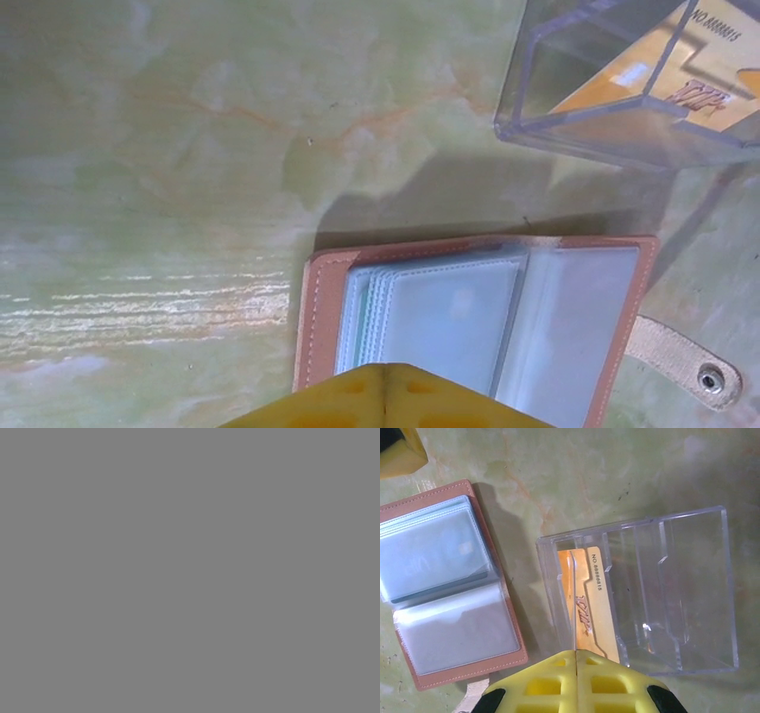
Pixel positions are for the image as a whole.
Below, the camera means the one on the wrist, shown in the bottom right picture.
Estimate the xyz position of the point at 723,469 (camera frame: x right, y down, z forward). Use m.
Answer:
(0.122, -0.081, 0.183)

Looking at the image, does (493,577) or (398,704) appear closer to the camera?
(493,577)

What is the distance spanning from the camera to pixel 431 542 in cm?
18.0

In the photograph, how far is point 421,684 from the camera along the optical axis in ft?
0.654

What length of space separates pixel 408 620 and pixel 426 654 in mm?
33

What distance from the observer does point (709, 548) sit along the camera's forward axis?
0.634 feet

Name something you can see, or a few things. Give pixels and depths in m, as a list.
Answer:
- pale blue card (434,555): 0.182 m

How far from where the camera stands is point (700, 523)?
0.190 meters

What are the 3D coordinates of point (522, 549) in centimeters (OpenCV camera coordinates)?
(-4.1, -1.8, 19.5)

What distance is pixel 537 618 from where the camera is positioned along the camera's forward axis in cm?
20.5

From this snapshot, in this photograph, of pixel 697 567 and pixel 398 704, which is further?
pixel 398 704

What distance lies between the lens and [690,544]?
7.59 inches

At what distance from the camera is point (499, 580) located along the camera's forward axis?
0.624 ft

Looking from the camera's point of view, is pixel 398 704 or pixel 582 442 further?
pixel 398 704

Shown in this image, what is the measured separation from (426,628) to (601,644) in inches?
5.79

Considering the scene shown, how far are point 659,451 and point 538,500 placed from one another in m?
0.104

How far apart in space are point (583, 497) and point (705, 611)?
145mm

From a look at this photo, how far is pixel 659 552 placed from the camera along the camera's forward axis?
0.194 meters
